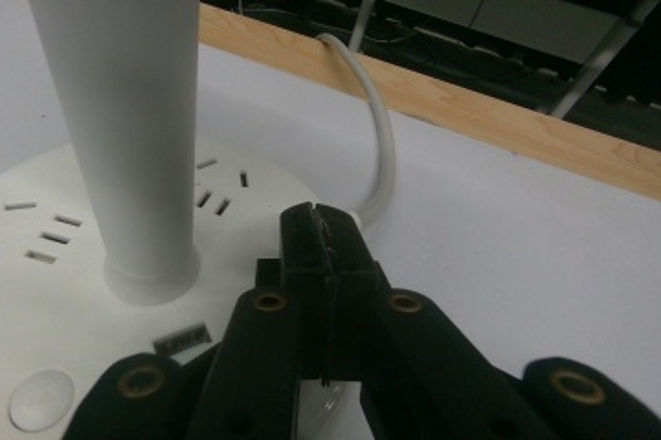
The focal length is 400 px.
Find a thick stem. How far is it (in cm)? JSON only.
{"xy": [133, 138], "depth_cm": 6.4}
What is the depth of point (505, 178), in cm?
20.5
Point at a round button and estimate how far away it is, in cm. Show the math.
Position in the image: (43, 400)
Opposite edges: (10, 401), (72, 401)
Size in pixels = 72 - 10 = 62 px
True size ≈ 1.2 cm
Depth = focal length * true size / size in pixels = 400 * 1.2 / 62 = 7.7 cm
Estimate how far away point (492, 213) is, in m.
0.186
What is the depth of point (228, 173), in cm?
13.2
